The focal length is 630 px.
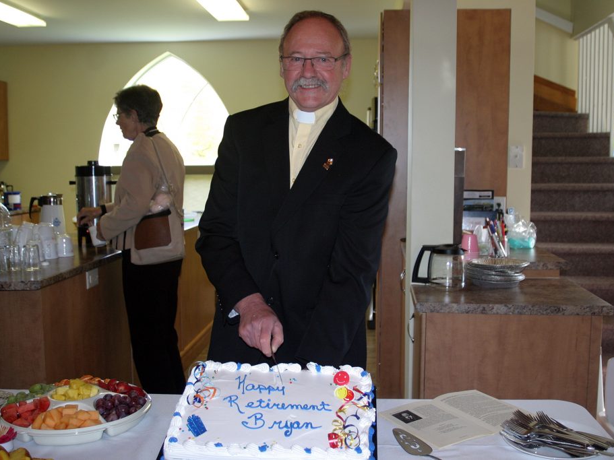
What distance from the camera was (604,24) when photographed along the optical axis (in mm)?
5707

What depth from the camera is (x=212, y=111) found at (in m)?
7.85

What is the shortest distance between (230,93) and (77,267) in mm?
5051

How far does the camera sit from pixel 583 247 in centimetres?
477

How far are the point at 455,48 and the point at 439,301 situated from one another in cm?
102

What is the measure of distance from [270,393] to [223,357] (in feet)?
1.73

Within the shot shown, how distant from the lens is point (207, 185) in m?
7.80

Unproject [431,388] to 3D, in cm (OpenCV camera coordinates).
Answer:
(44, 56, 222)

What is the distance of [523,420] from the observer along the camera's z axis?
1.29m

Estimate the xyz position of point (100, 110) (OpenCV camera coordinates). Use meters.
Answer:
(-2.54, -1.47, 7.74)

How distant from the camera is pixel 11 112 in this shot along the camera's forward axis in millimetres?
7850

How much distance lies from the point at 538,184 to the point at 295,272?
429cm

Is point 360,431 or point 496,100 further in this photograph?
point 496,100

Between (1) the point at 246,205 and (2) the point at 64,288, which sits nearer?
(1) the point at 246,205

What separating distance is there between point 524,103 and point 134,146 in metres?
2.59

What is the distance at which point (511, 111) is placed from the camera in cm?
423

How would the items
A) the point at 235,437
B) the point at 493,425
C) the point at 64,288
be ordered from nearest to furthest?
the point at 235,437, the point at 493,425, the point at 64,288

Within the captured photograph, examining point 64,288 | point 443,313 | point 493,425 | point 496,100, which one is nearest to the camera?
point 493,425

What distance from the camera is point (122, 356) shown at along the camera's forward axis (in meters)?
3.41

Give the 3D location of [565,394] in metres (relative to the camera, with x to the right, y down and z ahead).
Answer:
(0.89, 0.57, 2.16)

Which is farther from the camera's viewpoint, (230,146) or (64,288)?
(64,288)

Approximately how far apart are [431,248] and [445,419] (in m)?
1.16

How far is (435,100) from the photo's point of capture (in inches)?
99.5
